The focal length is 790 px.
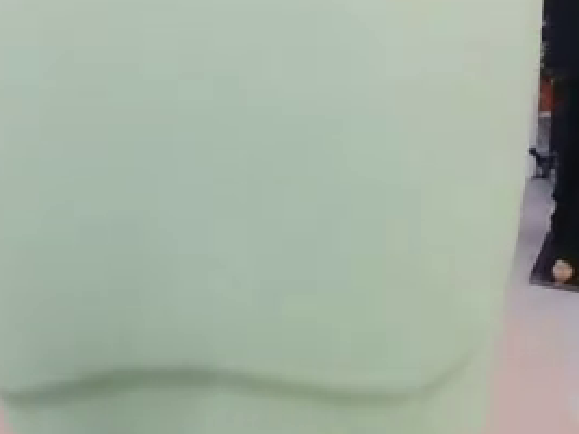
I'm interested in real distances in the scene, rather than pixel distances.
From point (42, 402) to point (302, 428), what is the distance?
2.7 cm

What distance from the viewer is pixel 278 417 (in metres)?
0.07

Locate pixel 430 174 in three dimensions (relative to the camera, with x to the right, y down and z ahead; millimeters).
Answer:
(12, -4, 66)

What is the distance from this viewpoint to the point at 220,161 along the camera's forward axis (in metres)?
0.06

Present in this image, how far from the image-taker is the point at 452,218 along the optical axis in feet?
0.23

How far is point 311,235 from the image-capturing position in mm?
65

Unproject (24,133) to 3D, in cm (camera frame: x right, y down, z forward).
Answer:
(-2.1, -0.7, 5.9)

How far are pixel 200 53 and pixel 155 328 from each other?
2.6cm

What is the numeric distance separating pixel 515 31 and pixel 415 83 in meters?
0.01

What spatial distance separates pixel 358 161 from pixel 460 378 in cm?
3.3

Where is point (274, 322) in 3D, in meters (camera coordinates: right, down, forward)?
(-0.001, 0.009, 0.069)

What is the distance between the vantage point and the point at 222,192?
62 mm

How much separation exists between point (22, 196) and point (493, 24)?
0.04 meters

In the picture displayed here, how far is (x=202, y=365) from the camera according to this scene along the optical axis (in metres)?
0.07

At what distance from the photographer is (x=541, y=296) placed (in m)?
2.03

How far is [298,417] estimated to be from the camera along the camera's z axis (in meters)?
0.07

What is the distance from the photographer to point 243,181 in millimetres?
61
